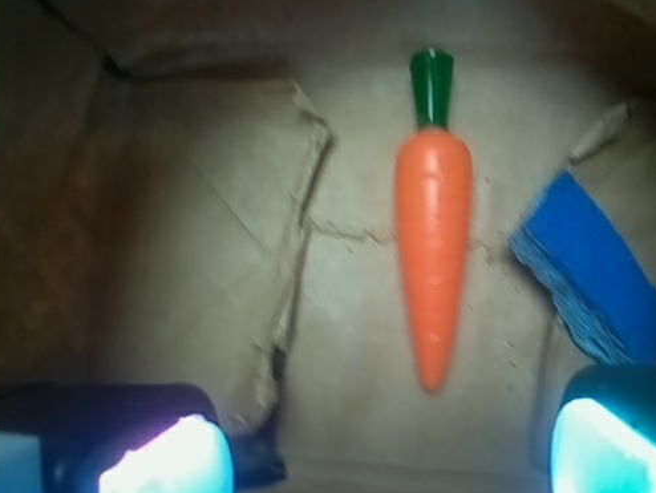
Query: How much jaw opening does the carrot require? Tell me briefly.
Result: Around 2.8 centimeters, I'd say.
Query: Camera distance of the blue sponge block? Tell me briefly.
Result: It's roughly 14.7 centimeters from the lens.
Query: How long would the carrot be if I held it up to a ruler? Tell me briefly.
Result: Around 13.0 centimeters long.
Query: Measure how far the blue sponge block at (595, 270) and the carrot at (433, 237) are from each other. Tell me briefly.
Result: About 5.6 centimeters, straight-line.
